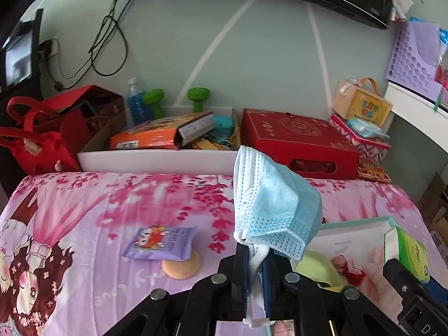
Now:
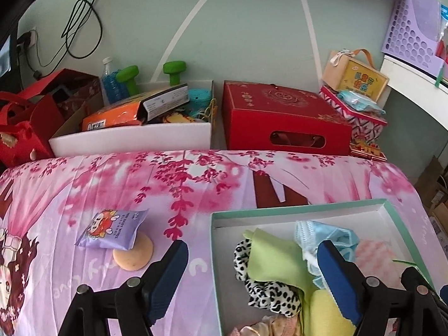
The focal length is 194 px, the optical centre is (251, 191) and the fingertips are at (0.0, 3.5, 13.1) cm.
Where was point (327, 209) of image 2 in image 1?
[341, 226]
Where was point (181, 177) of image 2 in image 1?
[218, 199]
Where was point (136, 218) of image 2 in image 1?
[186, 234]
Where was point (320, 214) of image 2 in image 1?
[336, 230]
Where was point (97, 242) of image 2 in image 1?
[148, 253]
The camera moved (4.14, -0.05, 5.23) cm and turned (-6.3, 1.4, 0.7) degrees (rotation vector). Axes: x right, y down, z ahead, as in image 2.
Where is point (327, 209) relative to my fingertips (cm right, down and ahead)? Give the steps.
In image 1: (341, 226)
Lens distortion: small
With the camera's turn undone = (341, 226) rotated by (6.3, -1.4, -0.7) degrees = (334, 203)
Disparity in x = 334 − 327 = 7 px, too small to triangulate
Depth by eye ≈ 26.1 cm
Right of the camera ≈ 10.8 cm
Down from the camera ≈ 2.5 cm
From the fingertips = (right, down, depth) − fingertips = (10.8, 2.5, 26.1) − (0.0, 3.5, 13.1) = (10.8, -1.0, 13.0) cm
Is that point where the fingertips would close? no
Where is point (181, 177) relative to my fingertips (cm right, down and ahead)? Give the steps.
In image 1: (218, 199)
Lens distortion: too large to triangulate
Depth by eye ≈ 28.5 cm
Right of the camera ≈ -10.8 cm
Down from the camera ≈ -2.1 cm
From the fingertips = (right, down, depth) − fingertips = (-10.8, -2.1, 28.5) − (0.0, 3.5, 13.1) = (-10.8, -5.6, 15.4) cm
Is that point where the fingertips would close? no
